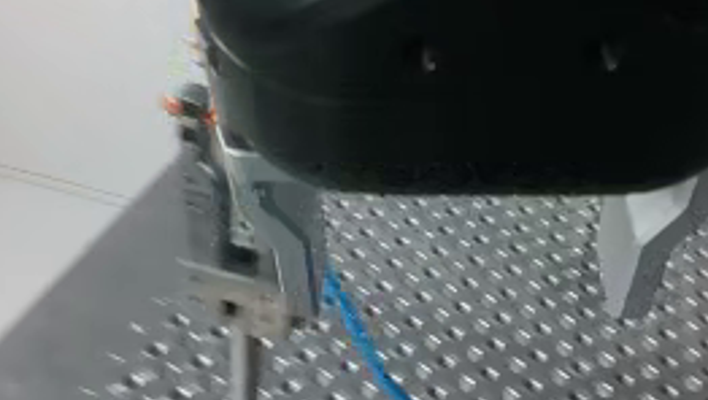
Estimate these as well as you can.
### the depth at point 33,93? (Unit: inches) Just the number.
60.0

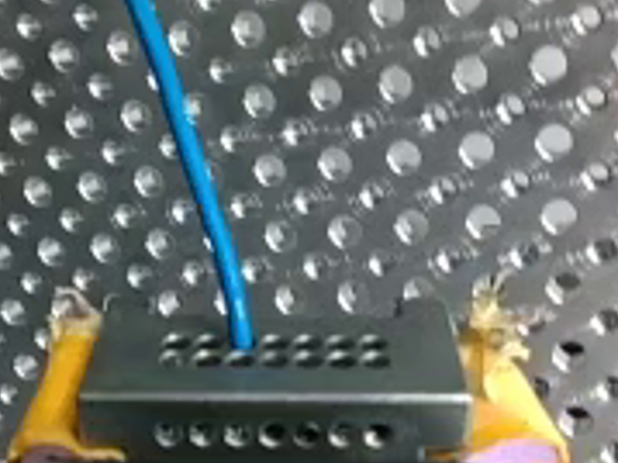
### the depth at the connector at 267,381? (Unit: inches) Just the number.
4.5

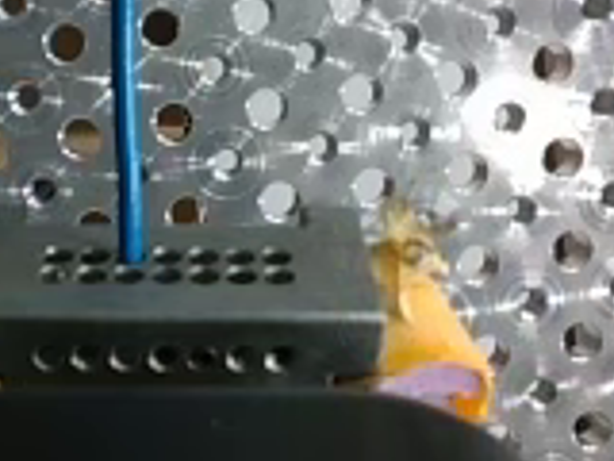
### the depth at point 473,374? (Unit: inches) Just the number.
4.5

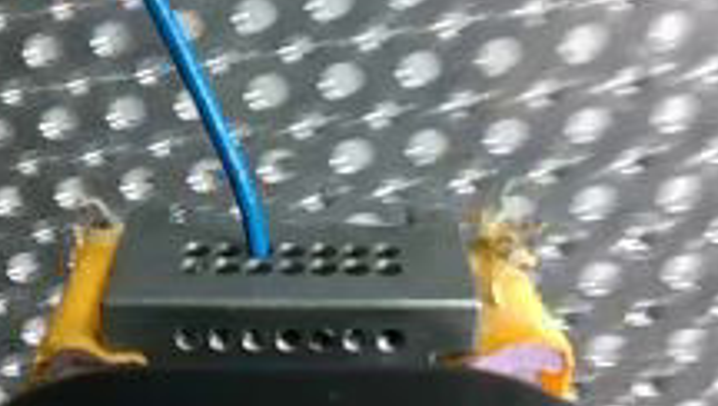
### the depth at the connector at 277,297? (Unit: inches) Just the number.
4.7

